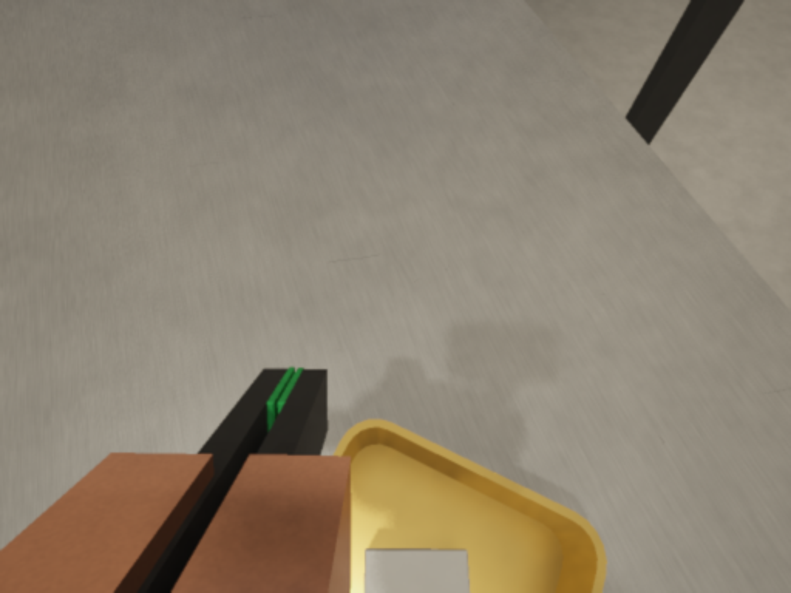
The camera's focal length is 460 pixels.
how far left or right do the fingers have to go to be in line with the bin at column 464, row 515
[A] 0.070 m right
[B] 0.070 m left
A
How much should the hand move up or down, in its own frame, to line up with the block at column 416, row 570?
[A] 0.129 m up
[B] 0.129 m down
B
Operator check: the block at column 416, row 570 left or right of TCP?
[A] left
[B] right
B
State the gripper-frame displacement from the fingertips to the surface at column 521, row 423.
[A] 0.113 m right, 0.093 m up and 0.165 m forward
[B] 0.113 m right, 0.093 m down and 0.165 m forward
[C] 0.113 m left, 0.093 m up and 0.165 m forward
[D] 0.113 m left, 0.093 m down and 0.165 m forward
B
Need to align with the surface at column 247, row 173: what's my horizontal and vertical correction?
[A] 0.103 m left and 0.078 m down
[B] 0.103 m left and 0.078 m up
[C] 0.103 m right and 0.078 m down
[D] 0.103 m right and 0.078 m up
B
